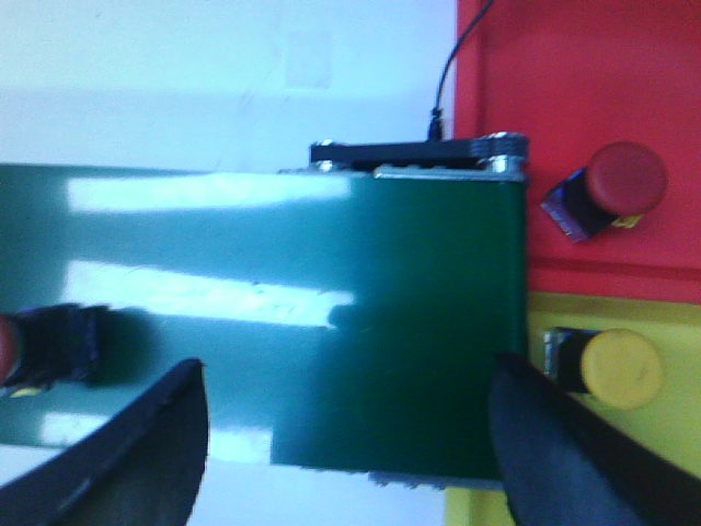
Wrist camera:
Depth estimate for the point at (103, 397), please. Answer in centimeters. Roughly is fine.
27 cm.
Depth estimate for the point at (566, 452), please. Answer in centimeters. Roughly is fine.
8 cm.
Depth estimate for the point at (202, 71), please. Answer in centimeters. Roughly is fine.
37 cm.
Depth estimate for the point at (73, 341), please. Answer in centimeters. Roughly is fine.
26 cm.
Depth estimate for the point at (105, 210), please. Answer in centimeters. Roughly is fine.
28 cm.
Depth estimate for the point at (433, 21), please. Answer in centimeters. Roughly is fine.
36 cm.
